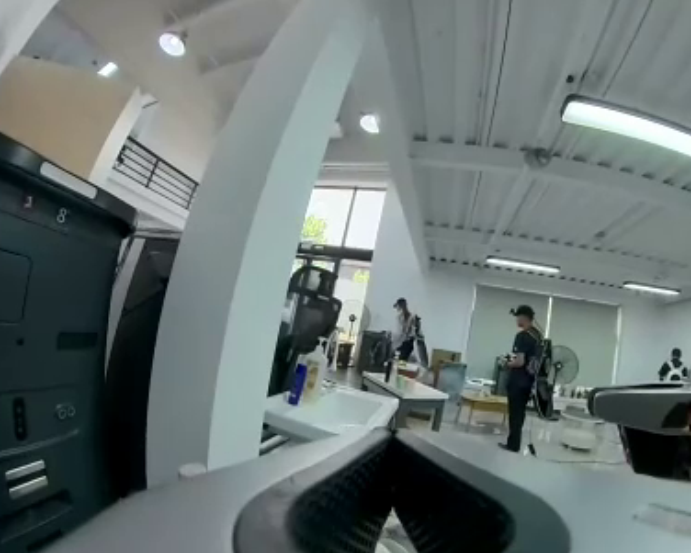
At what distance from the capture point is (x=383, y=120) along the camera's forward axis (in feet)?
5.932

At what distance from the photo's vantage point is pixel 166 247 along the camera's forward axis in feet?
2.743

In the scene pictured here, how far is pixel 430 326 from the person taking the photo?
5.085 m

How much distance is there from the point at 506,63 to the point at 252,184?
5.642 feet

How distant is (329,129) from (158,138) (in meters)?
5.355

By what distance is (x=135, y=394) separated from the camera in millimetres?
753

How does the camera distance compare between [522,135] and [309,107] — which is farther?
[522,135]

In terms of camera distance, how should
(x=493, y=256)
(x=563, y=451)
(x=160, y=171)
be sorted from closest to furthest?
(x=563, y=451)
(x=493, y=256)
(x=160, y=171)

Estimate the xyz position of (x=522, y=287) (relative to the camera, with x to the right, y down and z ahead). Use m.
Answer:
(3.320, 0.165, 4.558)

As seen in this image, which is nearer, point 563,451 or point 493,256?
point 563,451

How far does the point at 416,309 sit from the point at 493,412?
7.779 ft

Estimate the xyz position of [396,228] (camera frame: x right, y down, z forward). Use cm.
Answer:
(101.1, -98.5, 553.6)

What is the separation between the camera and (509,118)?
169.6cm

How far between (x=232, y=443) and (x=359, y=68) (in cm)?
183.3

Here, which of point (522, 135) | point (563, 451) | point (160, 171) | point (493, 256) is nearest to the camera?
point (522, 135)

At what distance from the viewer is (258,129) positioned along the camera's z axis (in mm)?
678

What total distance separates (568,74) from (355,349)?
4553mm

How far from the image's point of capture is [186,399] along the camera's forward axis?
0.564 m

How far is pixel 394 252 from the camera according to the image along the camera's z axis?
17.938 ft

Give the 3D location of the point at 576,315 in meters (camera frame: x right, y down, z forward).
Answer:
(4.186, 0.648, 3.986)

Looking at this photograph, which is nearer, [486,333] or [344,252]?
[486,333]

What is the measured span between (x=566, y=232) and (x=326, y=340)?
353.1 centimetres

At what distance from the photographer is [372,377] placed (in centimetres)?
205.5
